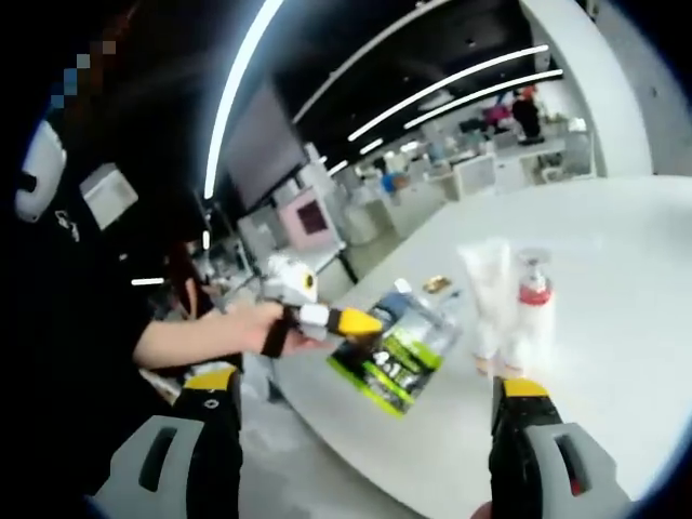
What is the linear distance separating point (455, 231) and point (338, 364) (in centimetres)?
69.9

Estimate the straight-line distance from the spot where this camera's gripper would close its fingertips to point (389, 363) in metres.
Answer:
0.127

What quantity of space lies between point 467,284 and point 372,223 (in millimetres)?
3132

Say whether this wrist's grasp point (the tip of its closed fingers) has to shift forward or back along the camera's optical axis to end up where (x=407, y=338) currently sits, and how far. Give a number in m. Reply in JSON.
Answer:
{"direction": "forward", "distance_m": 0.129}

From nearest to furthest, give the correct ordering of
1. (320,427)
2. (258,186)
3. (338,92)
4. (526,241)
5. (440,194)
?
(320,427) → (526,241) → (258,186) → (440,194) → (338,92)

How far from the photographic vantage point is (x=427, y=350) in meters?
0.248

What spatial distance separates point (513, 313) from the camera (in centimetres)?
21.8

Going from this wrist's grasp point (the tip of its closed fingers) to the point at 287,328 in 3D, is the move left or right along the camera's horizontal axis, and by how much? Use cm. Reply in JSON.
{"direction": "left", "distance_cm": 11.4}

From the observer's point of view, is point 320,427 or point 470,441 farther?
point 320,427

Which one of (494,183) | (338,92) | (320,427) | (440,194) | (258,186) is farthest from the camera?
(338,92)

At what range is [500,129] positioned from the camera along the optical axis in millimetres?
2701

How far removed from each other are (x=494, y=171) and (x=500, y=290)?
1.887 metres

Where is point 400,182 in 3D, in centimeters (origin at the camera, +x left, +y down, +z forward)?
(-56.8, -122.4, 296.1)

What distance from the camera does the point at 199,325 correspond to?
0.283 metres

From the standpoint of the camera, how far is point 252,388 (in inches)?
26.36

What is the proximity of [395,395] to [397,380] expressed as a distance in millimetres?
18

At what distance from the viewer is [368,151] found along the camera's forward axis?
12.785ft

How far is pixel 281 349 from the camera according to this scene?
11.89 inches

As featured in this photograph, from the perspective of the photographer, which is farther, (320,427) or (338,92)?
(338,92)

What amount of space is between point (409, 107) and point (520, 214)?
3.752 m

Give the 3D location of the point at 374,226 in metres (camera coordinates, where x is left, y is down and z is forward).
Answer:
(-0.238, -0.692, 3.523)

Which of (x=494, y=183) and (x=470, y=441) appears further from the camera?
(x=494, y=183)

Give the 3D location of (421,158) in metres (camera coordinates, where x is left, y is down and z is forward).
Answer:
(-0.970, -1.772, 3.207)

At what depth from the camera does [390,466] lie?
0.208 meters

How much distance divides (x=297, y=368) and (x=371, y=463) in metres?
0.332

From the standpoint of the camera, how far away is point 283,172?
66.8cm

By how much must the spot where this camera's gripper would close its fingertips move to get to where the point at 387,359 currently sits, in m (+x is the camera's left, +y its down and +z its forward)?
(-0.021, 0.045, 0.117)
